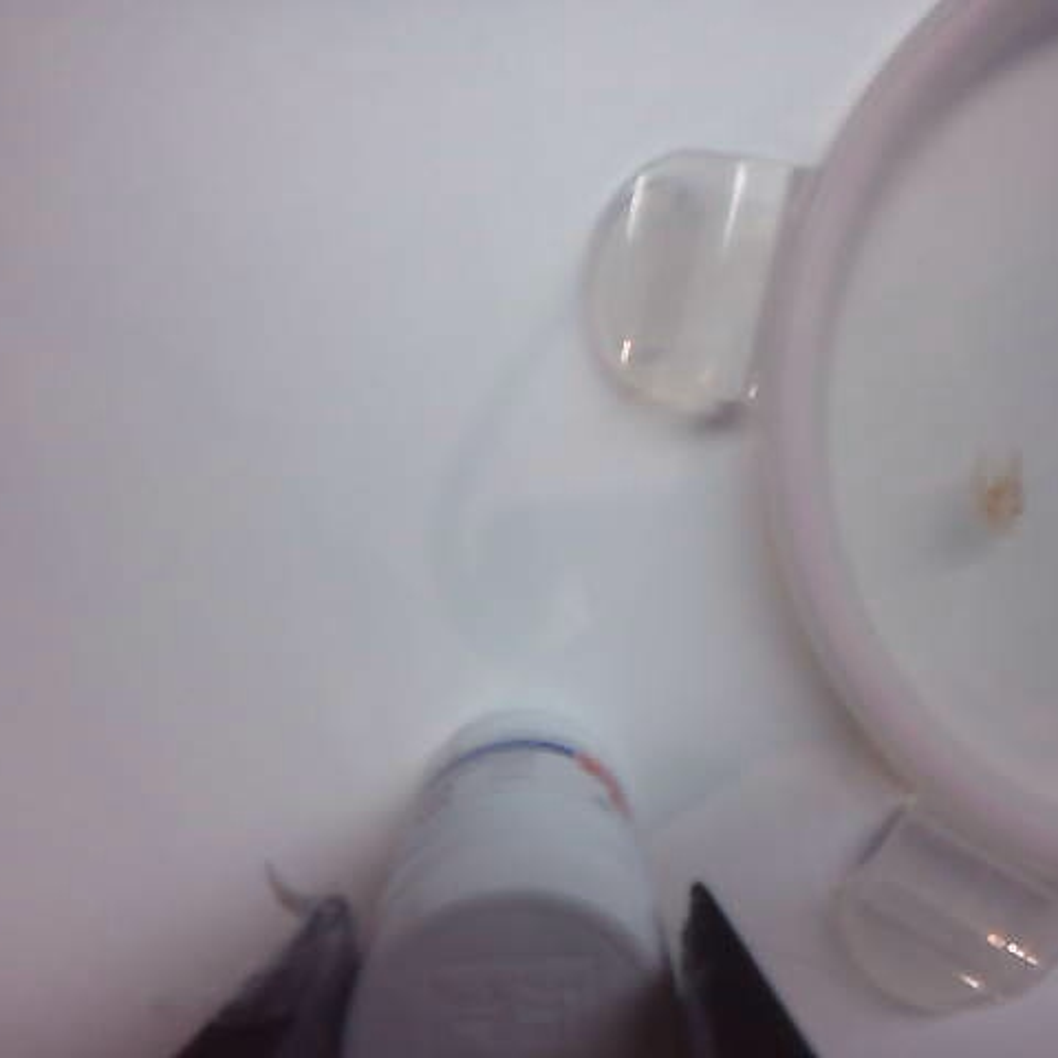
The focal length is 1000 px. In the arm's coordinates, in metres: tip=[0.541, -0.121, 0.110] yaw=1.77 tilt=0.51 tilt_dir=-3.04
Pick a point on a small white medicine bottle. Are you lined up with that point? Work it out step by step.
Small white medicine bottle: pixel (525, 884)
Going straight down, the gripper lands at: (520, 932)
Offset right in the picture ≈ 0.000 m
Offset up in the picture ≈ 0.004 m
Picture right, in the arm's axes = (cos(yaw), sin(yaw)) = (cos(1.77), sin(1.77)) = (-0.198, 0.980)
Picture up, in the arm's axes = (-sin(yaw), cos(yaw)) = (-0.980, -0.198)
Move = offset right × picture right + offset up × picture up = 0.000 × (-0.198, 0.980) + 0.004 × (-0.980, -0.198) = (-0.004, -0.001) m
New position = tip + move = (0.541, -0.121) + (-0.004, -0.001) = (0.537, -0.122) m
Distance to move = √((-0.004)² + (-0.001)²) = 0.004 m
Lined up (within 0.02 m)? 0.004 < 0.02, so yes
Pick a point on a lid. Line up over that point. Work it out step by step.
Lid: pixel (1043, 441)
Going straight down, the gripper lands at: (520, 932)
Offset right in the picture ≈ 0.077 m
Offset up in the picture ≈ 0.055 m
Picture right, in the arm's axes = (cos(yaw), sin(yaw)) = (cos(1.77), sin(1.77)) = (-0.198, 0.980)
Picture up, in the arm's axes = (-sin(yaw), cos(yaw)) = (-0.980, -0.198)
Move = offset right × picture right + offset up × picture up = 0.077 × (-0.198, 0.980) + 0.055 × (-0.980, -0.198) = (-0.069, 0.065) m
New position = tip + move = (0.541, -0.121) + (-0.069, 0.065) = (0.472, -0.056) m
Distance to move = √((-0.069)² + 0.065²) = 0.095 m
Lined up to begin with (within 0.02 m)? 0.095 ≥ 0.02, so no
